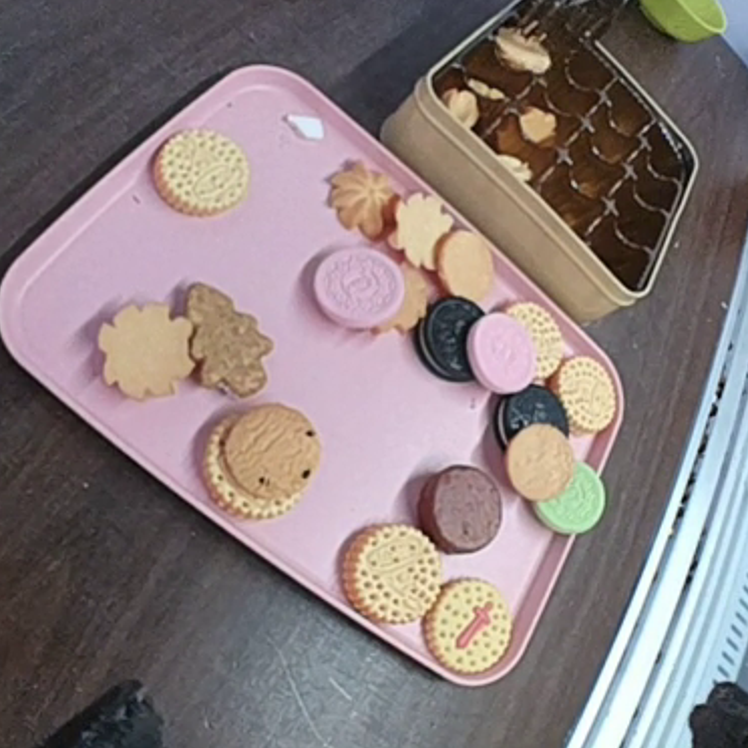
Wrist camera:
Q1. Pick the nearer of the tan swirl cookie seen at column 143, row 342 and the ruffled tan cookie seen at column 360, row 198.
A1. the tan swirl cookie

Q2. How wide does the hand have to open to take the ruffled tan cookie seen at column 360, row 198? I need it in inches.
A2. 1.4 inches

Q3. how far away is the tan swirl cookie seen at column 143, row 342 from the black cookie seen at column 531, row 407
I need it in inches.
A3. 8.1 inches

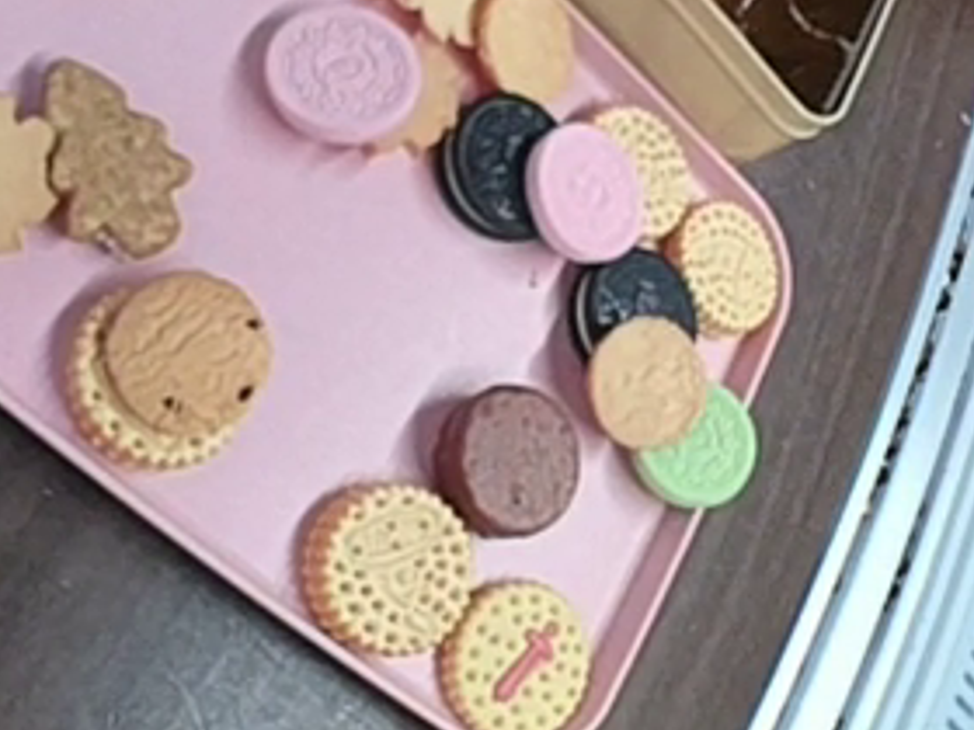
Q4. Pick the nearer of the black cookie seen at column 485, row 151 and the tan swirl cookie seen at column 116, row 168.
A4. the tan swirl cookie

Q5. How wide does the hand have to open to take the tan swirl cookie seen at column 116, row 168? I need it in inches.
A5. 1.4 inches

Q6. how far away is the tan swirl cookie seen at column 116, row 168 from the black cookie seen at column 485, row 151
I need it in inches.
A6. 4.5 inches

